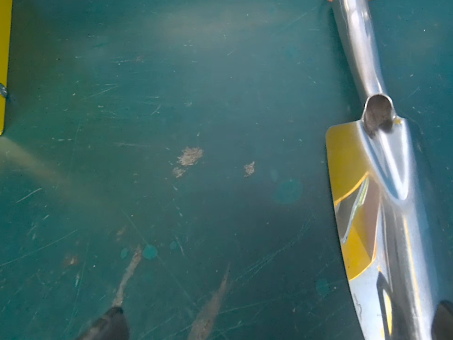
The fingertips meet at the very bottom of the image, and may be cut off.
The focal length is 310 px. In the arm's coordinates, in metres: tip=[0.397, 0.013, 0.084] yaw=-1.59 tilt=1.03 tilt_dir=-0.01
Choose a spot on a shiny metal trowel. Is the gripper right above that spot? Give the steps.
Shiny metal trowel: pixel (380, 176)
Spot straight below the gripper: (274, 332)
Error right in the image ≈ 0.060 m
Error up in the image ≈ 0.069 m
Image right, in the arm's axes = (cos(yaw), sin(yaw)) = (cos(-1.59), sin(-1.59)) = (-0.019, -1.000)
Image up, in the arm's axes = (-sin(yaw), cos(yaw)) = (1.000, -0.019)
Move = error right × image right + error up × image up = 0.060 × (-0.019, -1.000) + 0.069 × (1.000, -0.019) = (0.068, -0.061) m
Target = tip + move = (0.397, 0.013) + (0.068, -0.061) = (0.465, -0.048) m
Distance to move = √(0.068² + (-0.061)²) = 0.091 m
Lined up (within 0.02 m)? 0.091 ≥ 0.02, so no
